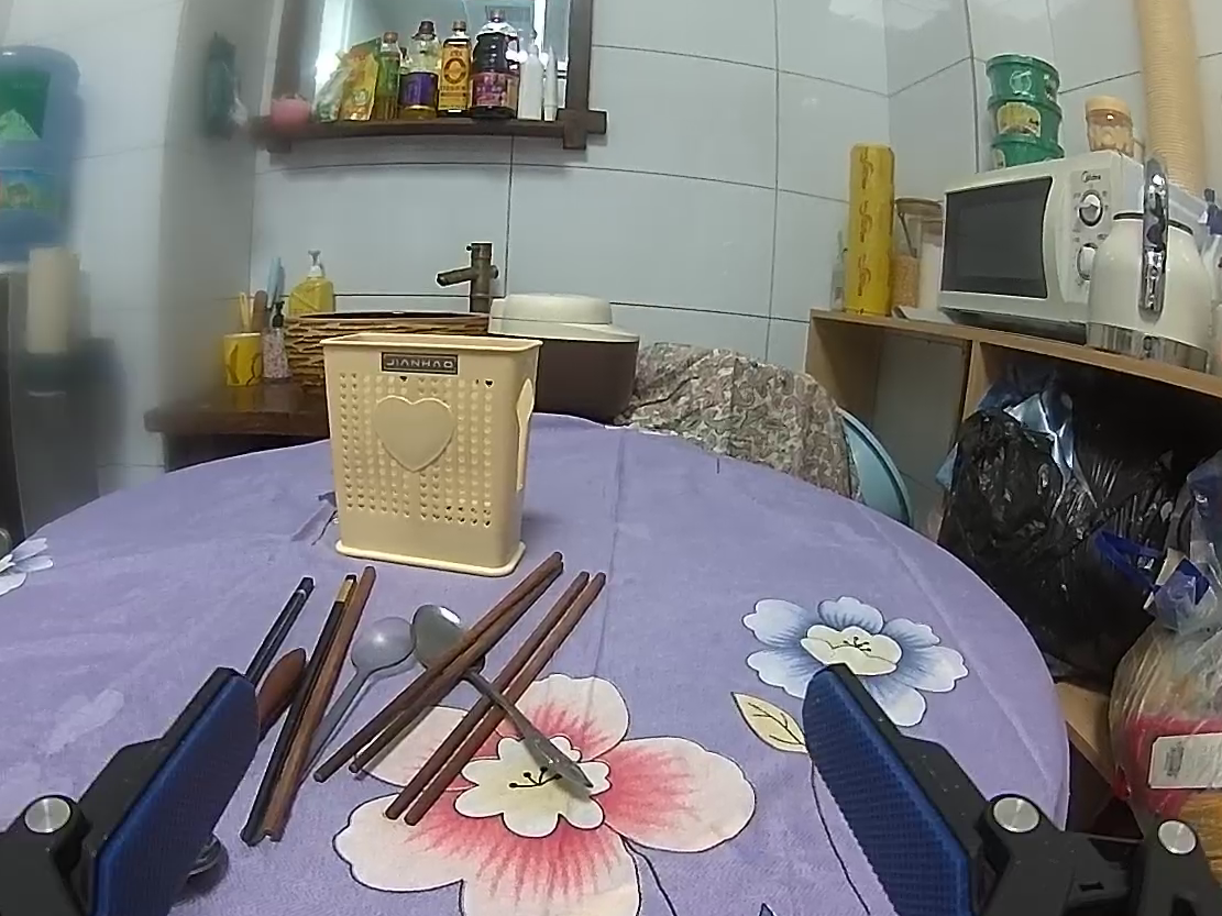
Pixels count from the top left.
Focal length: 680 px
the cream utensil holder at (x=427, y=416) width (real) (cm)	13.4
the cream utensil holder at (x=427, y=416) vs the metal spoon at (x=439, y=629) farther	cream utensil holder
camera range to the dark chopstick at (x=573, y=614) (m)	0.399
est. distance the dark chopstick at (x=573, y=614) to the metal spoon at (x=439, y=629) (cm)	8.7
